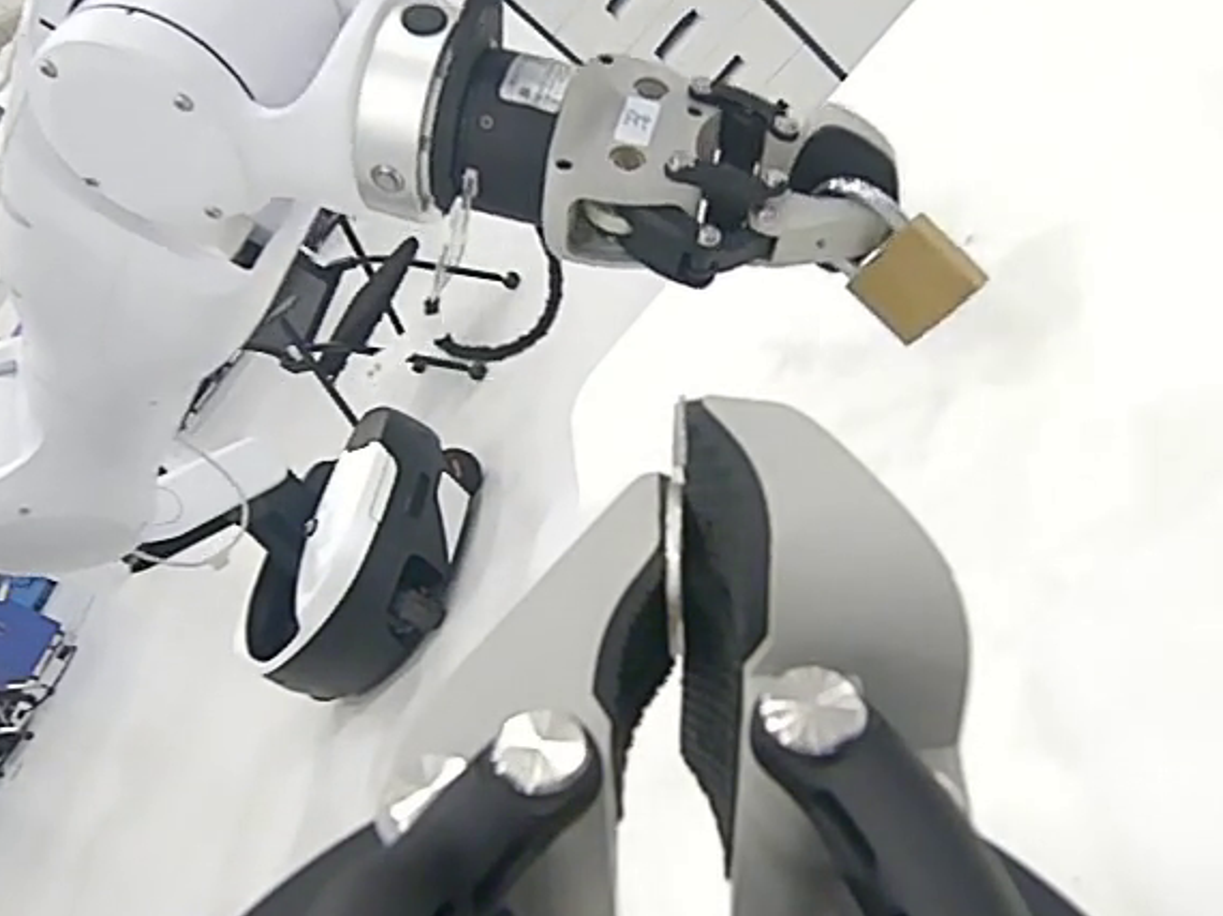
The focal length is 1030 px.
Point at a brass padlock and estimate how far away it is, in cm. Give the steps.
Position in the image: (923, 273)
Edges: (878, 318), (953, 242)
Size in the image = sqrt((953 - 878)^2 + (318 - 242)^2) = 107 px
True size ≈ 3.9 cm
Distance from the camera = focal length * true size / size in the image = 1030 * 3.9 / 107 = 37.5 cm
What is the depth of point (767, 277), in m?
0.55
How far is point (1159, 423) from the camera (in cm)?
30.0
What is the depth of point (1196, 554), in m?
0.27
